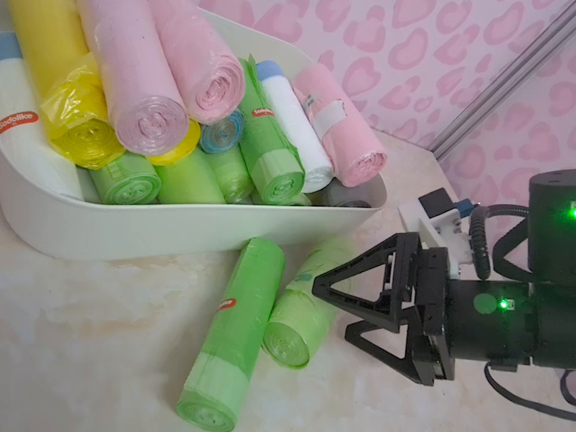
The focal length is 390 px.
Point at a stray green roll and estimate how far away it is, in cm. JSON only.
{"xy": [216, 385], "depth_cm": 25.3}
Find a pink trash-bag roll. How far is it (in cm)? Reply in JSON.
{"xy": [142, 94], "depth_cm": 24.3}
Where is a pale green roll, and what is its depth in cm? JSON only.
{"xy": [228, 162], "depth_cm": 36.5}
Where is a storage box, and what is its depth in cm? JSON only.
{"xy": [65, 227], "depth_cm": 23.8}
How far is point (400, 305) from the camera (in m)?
0.253
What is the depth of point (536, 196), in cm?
22.2
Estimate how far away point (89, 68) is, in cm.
25.3
